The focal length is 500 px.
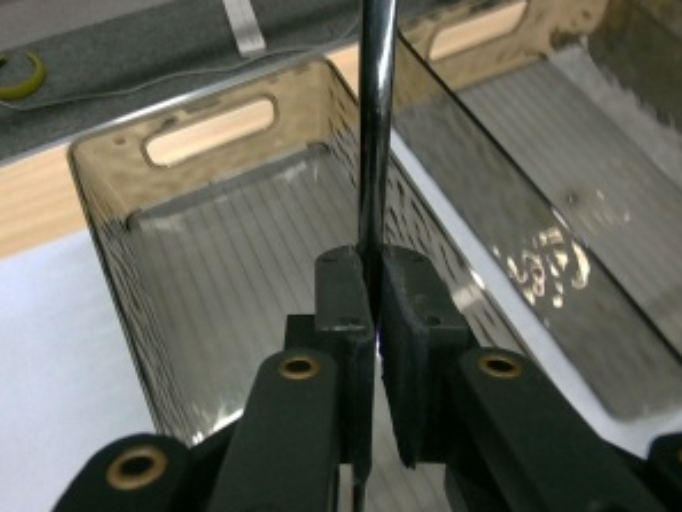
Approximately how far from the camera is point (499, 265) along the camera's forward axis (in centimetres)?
31.4

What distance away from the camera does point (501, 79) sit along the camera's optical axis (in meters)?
0.393

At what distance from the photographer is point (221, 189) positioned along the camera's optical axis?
13.24 inches

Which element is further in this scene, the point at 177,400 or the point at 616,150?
the point at 616,150

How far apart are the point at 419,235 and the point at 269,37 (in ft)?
4.325

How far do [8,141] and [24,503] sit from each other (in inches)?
50.19

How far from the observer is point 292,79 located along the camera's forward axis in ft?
0.976

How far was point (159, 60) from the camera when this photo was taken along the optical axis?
54.30 inches

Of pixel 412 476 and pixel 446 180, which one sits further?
pixel 446 180

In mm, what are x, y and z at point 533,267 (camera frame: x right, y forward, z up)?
(108, 283, -6)

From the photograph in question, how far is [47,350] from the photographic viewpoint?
28.3 cm

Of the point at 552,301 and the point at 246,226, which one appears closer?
the point at 552,301

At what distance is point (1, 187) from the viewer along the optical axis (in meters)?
0.367

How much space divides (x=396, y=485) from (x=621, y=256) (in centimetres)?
20.3

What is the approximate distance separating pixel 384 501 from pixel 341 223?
0.164 meters

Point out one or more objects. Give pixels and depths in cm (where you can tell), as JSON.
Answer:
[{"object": "basket", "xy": [111, 194], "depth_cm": 30.1}, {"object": "straw", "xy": [375, 115]}]

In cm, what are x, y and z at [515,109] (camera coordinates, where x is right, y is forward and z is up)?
(13.2, 37.9, 11.1)

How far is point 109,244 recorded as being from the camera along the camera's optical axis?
25.1 centimetres
